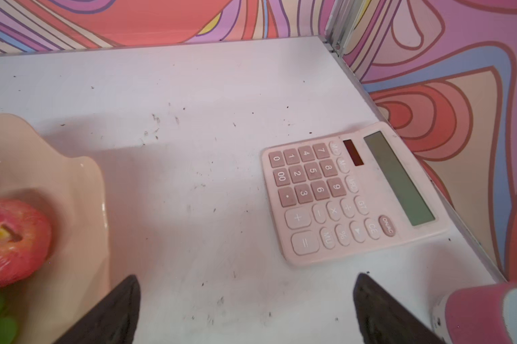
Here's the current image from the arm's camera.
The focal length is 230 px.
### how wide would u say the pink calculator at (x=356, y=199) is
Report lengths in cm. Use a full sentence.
Width-wise, the pink calculator at (x=356, y=199) comes in at 17.6 centimetres.

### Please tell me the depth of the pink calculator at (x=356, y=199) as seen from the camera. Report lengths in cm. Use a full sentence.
From where the picture was taken, the pink calculator at (x=356, y=199) is about 23.9 centimetres away.

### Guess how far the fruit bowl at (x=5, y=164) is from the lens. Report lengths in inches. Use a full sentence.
The estimated depth of the fruit bowl at (x=5, y=164) from the camera is 8.1 inches.

